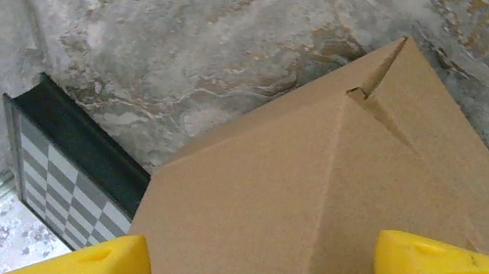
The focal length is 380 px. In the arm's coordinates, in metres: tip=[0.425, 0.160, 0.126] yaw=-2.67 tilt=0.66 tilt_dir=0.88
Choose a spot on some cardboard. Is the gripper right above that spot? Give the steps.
Cardboard: at (264, 216)
Spot straight below the gripper: (306, 192)
Error right in the picture ≈ -0.012 m
Error up in the picture ≈ -0.017 m
Picture right, in the arm's axes = (cos(yaw), sin(yaw)) = (cos(-2.67), sin(-2.67)) = (-0.891, -0.454)
Picture up, in the arm's axes = (-sin(yaw), cos(yaw)) = (0.454, -0.891)
Move = error right · picture right + error up · picture up = -0.012 · (-0.891, -0.454) + (-0.017) · (0.454, -0.891) = (0.003, 0.021) m
Goal = tip + move = (0.425, 0.160) + (0.003, 0.021) = (0.428, 0.181) m
Distance to move = √(0.003² + 0.021²) = 0.021 m
Lined up (within 0.02 m)? 0.021 ≥ 0.02, so no
